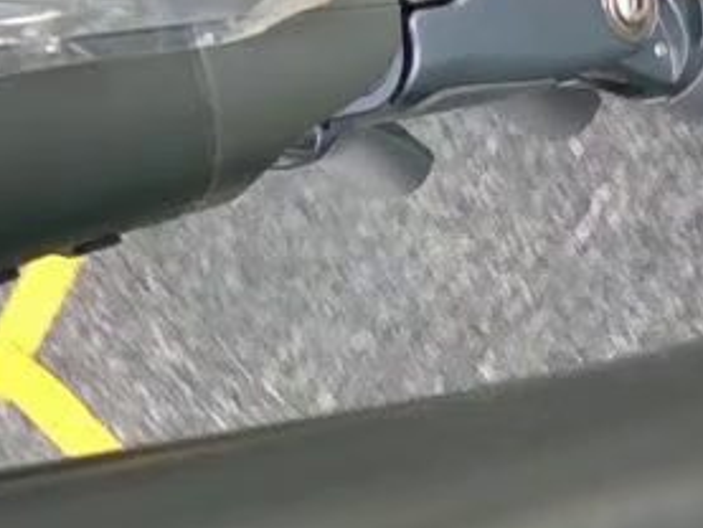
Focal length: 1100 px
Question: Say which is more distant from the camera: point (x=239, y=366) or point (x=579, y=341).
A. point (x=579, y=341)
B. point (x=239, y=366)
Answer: B.

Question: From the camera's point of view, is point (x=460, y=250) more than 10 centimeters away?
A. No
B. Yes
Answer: B.

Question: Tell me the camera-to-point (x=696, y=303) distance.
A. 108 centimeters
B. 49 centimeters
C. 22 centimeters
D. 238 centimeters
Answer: C.

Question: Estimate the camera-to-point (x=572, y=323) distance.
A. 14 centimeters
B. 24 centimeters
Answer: B.

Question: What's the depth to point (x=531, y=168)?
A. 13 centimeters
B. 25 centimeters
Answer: B.

